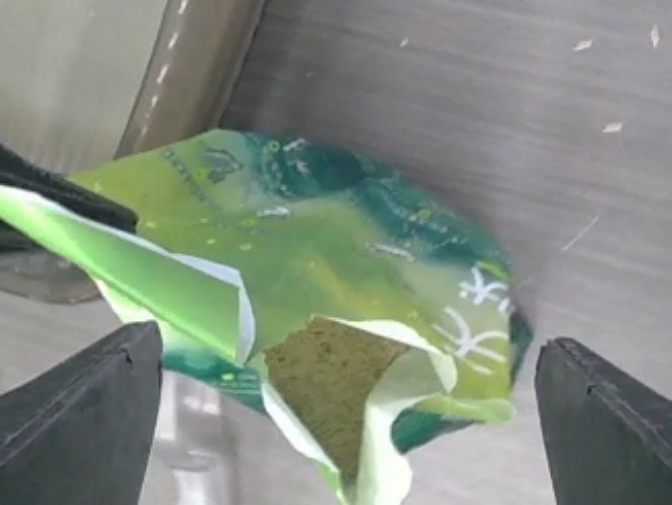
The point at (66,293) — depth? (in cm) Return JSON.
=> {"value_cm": 45.2}
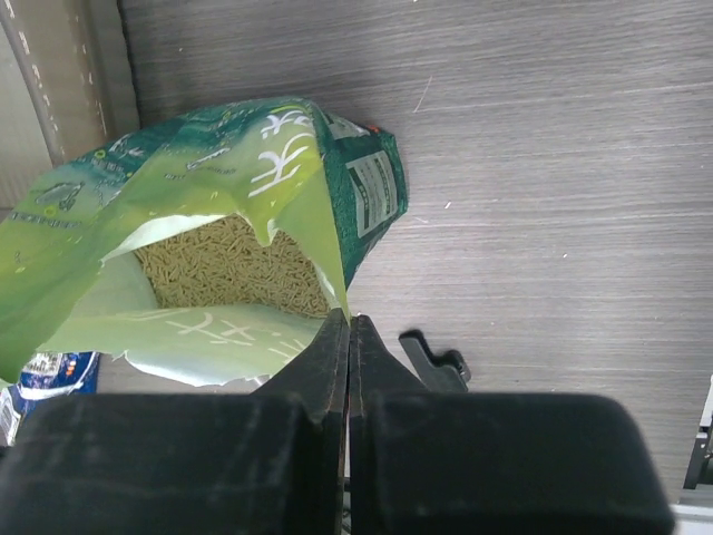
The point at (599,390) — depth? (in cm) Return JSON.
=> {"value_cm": 38.9}
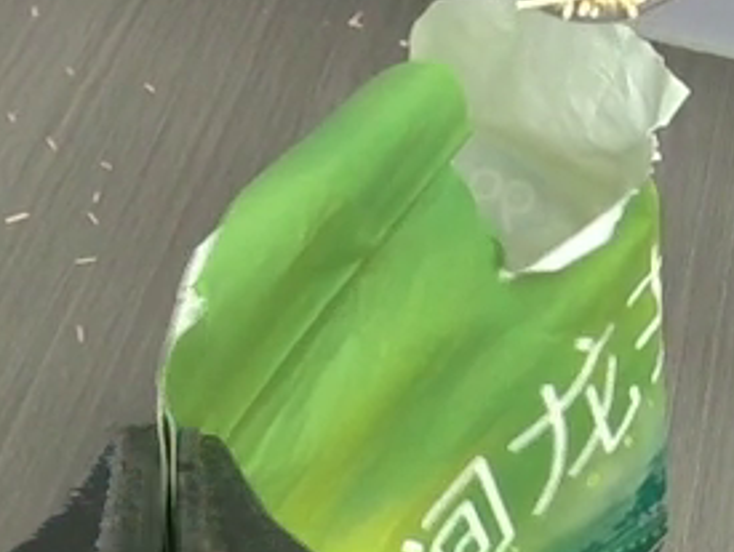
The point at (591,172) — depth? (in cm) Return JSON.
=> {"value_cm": 23.6}
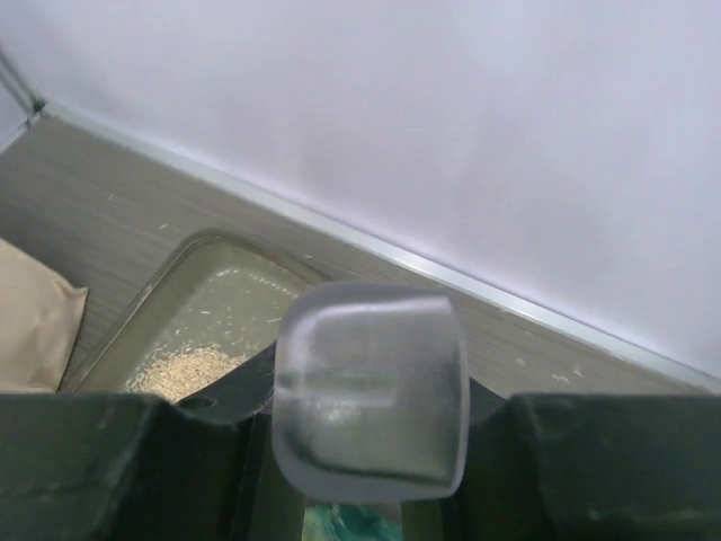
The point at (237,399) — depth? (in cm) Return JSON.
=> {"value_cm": 7.7}
